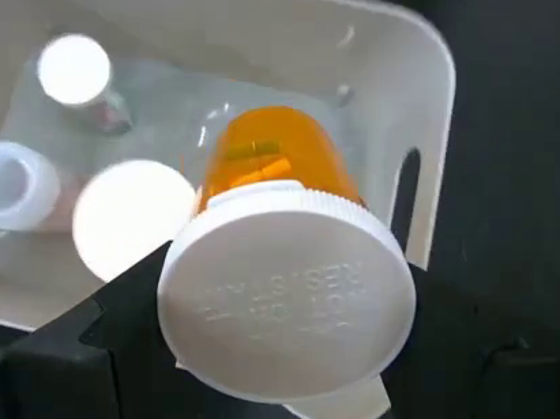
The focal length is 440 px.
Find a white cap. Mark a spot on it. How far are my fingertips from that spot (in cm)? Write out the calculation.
Where the fingertips would meet: at (272, 260), depth ~ 11.0 cm
White cap: at (135, 206), depth ~ 14.7 cm
Ahead = object depth - fingertip depth = 14.7 - 11.0 = 3.7 cm
Right of the fingertips ~ -4.2 cm
Down from the fingertips ~ -1.2 cm
Distance = sqrt(ahead**2 + right**2 + down**2) = sqrt(3.7**2 + (-4.2)**2 + (-1.2)**2) = 5.7 cm
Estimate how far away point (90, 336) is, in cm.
6.1
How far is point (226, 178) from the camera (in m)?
0.090
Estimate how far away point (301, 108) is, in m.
0.219
